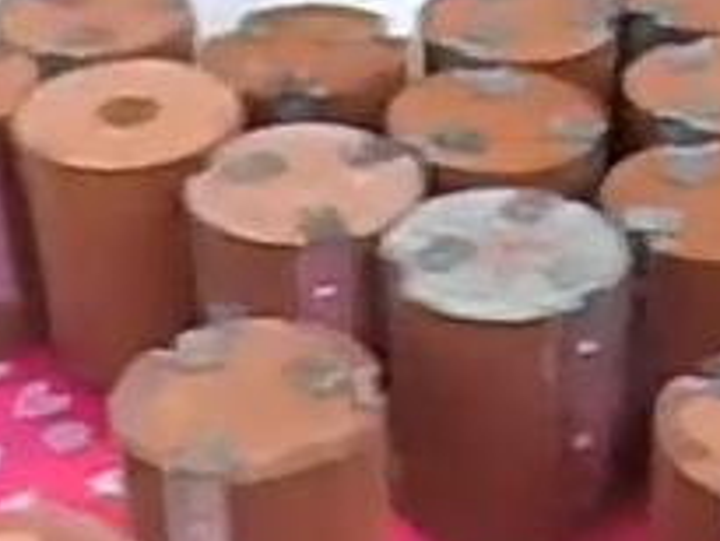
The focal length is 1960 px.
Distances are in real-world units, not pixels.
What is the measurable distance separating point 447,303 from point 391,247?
41 millimetres

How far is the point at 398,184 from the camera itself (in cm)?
66.7

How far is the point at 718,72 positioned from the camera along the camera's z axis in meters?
0.72

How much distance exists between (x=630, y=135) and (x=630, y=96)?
1.5 centimetres

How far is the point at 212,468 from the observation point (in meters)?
0.55

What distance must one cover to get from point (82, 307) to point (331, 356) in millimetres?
165

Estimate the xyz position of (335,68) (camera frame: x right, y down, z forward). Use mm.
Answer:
(-9, -74, 734)

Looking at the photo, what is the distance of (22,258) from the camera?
73.1 cm

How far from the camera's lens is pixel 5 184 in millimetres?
714

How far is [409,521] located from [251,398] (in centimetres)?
10.6

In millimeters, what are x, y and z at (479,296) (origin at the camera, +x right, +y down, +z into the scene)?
(37, 8, 607)

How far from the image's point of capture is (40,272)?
731 millimetres

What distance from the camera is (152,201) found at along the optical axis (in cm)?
67.7

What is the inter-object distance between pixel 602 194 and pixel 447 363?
3.37 inches

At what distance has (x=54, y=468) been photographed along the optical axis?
69.9cm

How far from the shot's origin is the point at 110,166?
0.67 m

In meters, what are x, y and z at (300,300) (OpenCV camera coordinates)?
(-0.020, 0.010, 0.653)

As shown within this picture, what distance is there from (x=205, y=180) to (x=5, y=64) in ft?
0.39
